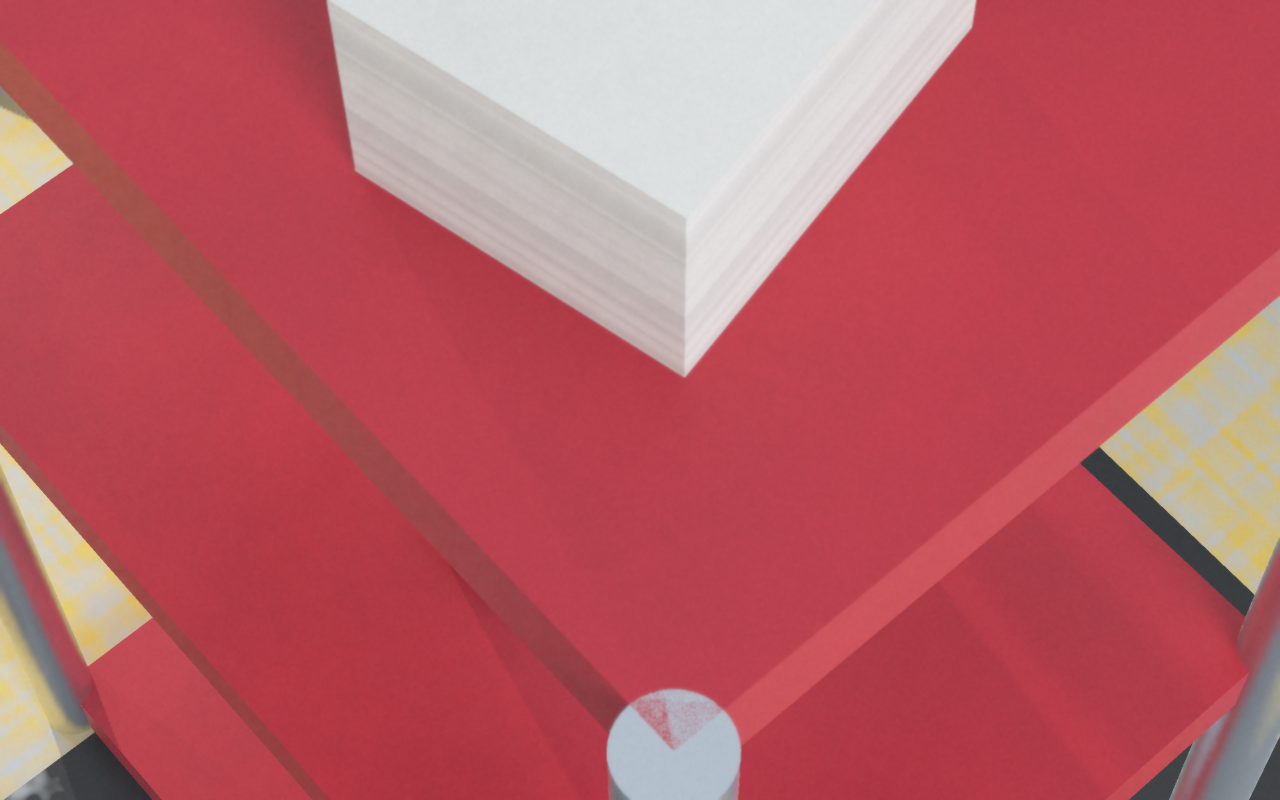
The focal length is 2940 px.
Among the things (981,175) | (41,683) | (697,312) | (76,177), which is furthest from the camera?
(41,683)

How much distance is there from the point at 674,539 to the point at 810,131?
49mm

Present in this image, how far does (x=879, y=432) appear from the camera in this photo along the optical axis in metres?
0.34

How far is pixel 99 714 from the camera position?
2.469ft

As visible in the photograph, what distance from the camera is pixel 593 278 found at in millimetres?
342

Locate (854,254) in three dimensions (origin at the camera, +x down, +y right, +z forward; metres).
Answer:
(-0.018, 0.026, 0.355)

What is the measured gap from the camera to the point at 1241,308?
1.188 feet

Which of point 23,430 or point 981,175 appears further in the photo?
point 23,430

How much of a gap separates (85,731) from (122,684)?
0.02 metres

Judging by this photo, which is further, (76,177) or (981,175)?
(76,177)

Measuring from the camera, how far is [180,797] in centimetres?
74.2

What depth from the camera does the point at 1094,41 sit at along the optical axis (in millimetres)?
370

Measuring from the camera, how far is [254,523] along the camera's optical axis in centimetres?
55.8

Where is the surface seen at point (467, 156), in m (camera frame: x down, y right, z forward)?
(-0.028, -0.020, 0.339)

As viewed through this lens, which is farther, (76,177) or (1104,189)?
(76,177)

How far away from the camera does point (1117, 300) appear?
35.2 centimetres

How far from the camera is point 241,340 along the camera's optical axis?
368 mm

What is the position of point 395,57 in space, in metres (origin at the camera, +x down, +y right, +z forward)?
(-0.039, -0.027, 0.331)

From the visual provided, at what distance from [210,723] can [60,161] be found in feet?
0.63

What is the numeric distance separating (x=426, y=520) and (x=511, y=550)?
1.7 centimetres

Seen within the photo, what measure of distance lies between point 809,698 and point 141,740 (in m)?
0.26

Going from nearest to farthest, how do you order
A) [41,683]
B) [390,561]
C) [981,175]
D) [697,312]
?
[697,312] → [981,175] → [390,561] → [41,683]

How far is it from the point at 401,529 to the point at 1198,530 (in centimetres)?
30.7
